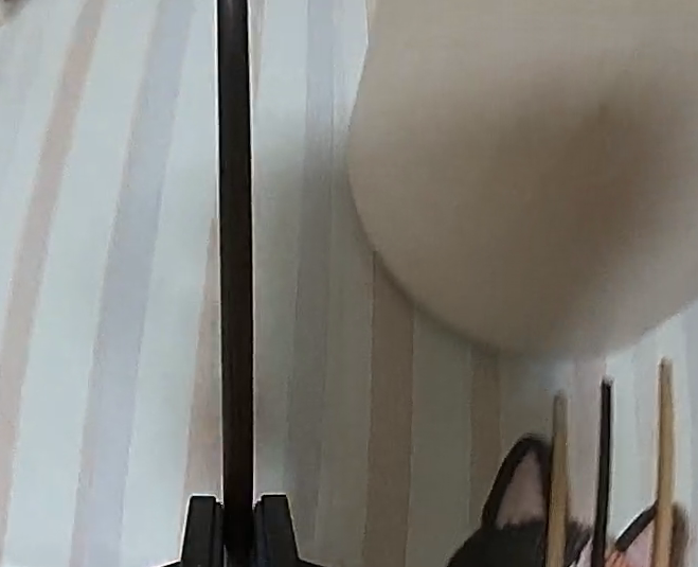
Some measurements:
I'd like the distance from the camera to the surface at (x=77, y=508).
a) 227 millimeters
b) 105 millimeters
c) 48 millimeters
a

Figure out whether the surface at (x=496, y=354) or the surface at (x=311, y=42) is nearer the camera.
a) the surface at (x=496, y=354)
b) the surface at (x=311, y=42)
a

The surface at (x=164, y=472) — depth?
a) 236 millimeters
b) 156 millimeters
a

Please report the distance between the lens and the surface at (x=216, y=494).
a) 235 millimeters
b) 412 millimeters
a

